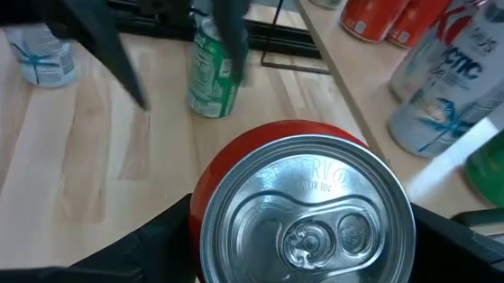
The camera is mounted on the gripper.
**Question:** Counting the red can at 370,16 and the white can at 43,54, how many lie further right in the image than the white can at 43,54: one or none?
**Answer:** one

**Question:** Splitting the image down the middle, would the right piece hold less or more of the red can at 370,16 than the left piece?
**Answer:** more

**Question:** A stop to keep the white can at 43,54 from being dragged toward the gripper should go on which side of the white can at 43,54, left or right, in the camera's view?
**Answer:** right

